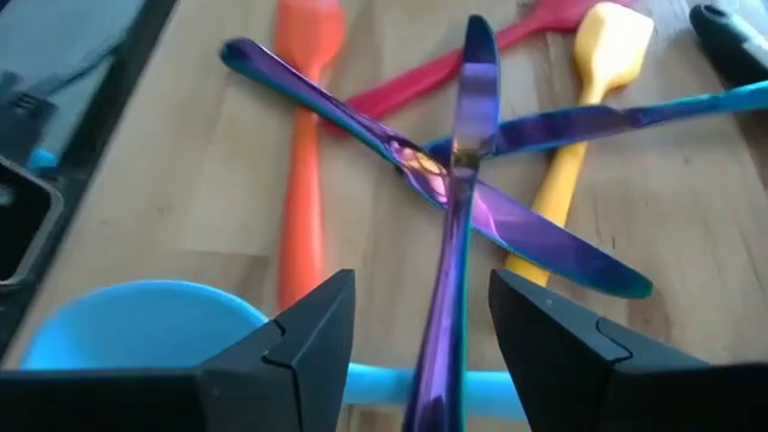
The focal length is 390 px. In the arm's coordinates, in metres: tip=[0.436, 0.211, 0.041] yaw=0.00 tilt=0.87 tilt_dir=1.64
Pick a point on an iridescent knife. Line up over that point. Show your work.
Iridescent knife: pixel (521, 232)
Going straight down, the gripper lands at: (427, 314)
Offset right in the picture ≈ 0.038 m
Offset up in the picture ≈ 0.033 m
Picture right, in the arm's axes = (cos(yaw), sin(yaw)) = (cos(0.00), sin(0.00)) = (1.000, 0.000)
Picture up, in the arm's axes = (-sin(yaw), cos(yaw)) = (0.000, 1.000)
Move = offset right · picture right + offset up · picture up = 0.038 · (1.000, 0.000) + 0.033 · (0.000, 1.000) = (0.038, 0.033) m
New position = tip + move = (0.436, 0.211) + (0.038, 0.033) = (0.474, 0.244) m
Distance to move = √(0.038² + 0.033²) = 0.050 m
Lined up before the move (within 0.02 m)? 0.050 ≥ 0.02, so no
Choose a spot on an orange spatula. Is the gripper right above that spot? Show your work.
Orange spatula: pixel (310, 18)
Going straight down, the gripper lands at: (427, 314)
Offset right in the picture ≈ -0.062 m
Offset up in the picture ≈ 0.171 m
Picture right, in the arm's axes = (cos(yaw), sin(yaw)) = (cos(0.00), sin(0.00)) = (1.000, 0.000)
Picture up, in the arm's axes = (-sin(yaw), cos(yaw)) = (0.000, 1.000)
Move = offset right · picture right + offset up · picture up = -0.062 · (1.000, 0.000) + 0.171 · (0.000, 1.000) = (-0.062, 0.171) m
New position = tip + move = (0.436, 0.211) + (-0.062, 0.171) = (0.374, 0.382) m
Distance to move = √((-0.062)² + 0.171²) = 0.182 m
Lined up (within 0.02 m)? 0.182 ≥ 0.02, so no
